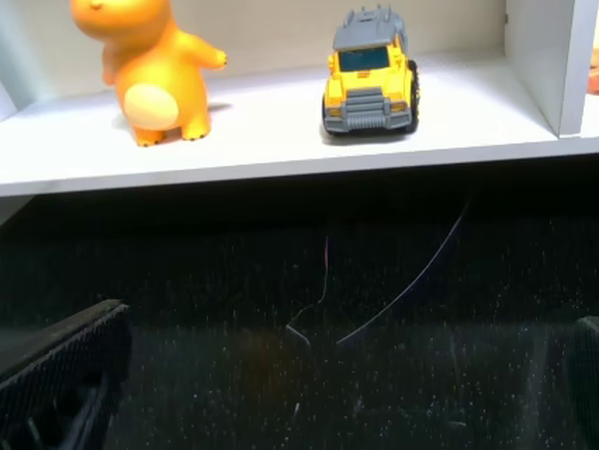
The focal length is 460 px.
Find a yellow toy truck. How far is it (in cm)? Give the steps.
Position in the image: (371, 96)
Endpoints: (329, 71), (416, 71)
Apparent size = 416 − 329 = 87 px
Real size ≈ 5.8 cm
Distance from the camera = focal length × real size ÷ apparent size = 460 × 5.8 ÷ 87 = 30.7 cm
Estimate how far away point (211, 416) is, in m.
0.255
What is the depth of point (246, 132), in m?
0.356
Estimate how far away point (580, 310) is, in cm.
27.7
